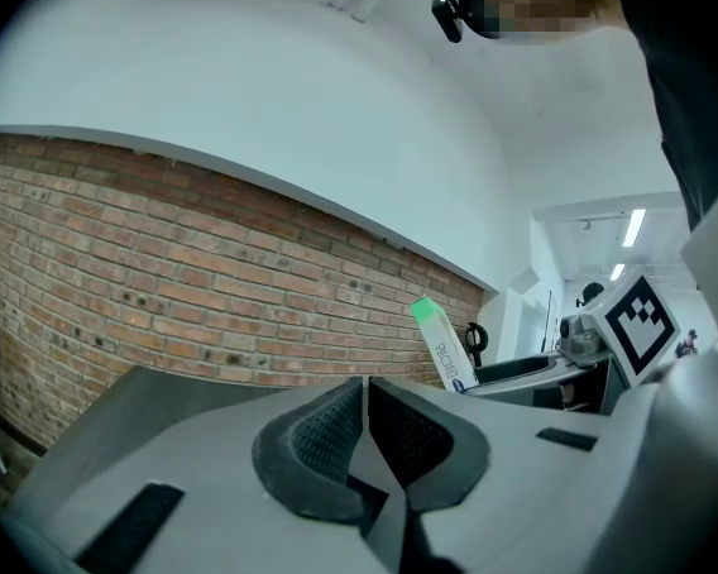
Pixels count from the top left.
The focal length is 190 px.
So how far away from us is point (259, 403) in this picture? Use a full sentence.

The range from the camera to point (259, 403) is 73 mm.

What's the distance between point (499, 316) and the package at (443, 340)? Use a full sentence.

A string stretched from point (499, 316) to the package at (443, 340) would measure 1416 mm.

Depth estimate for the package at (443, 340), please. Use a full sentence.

The estimated depth of the package at (443, 340) from the camera is 162 mm.

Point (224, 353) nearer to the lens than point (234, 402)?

No.

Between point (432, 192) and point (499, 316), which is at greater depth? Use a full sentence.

Of the pair point (432, 192) and point (499, 316), the one farther out is point (499, 316).

